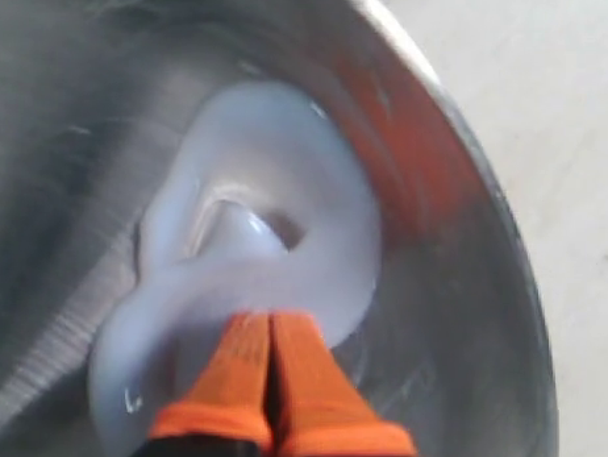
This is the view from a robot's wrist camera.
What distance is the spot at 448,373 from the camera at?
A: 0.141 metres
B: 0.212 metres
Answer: A
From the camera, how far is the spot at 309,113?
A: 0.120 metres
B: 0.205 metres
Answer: A
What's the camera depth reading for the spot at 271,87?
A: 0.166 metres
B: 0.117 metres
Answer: B
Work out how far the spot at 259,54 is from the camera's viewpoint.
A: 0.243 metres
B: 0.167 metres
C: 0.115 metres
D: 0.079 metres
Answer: C
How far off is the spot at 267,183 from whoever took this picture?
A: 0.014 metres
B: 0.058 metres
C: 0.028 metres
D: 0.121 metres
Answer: D
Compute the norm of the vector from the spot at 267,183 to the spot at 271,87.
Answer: 0.018 metres
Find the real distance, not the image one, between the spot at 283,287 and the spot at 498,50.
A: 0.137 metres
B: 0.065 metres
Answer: B
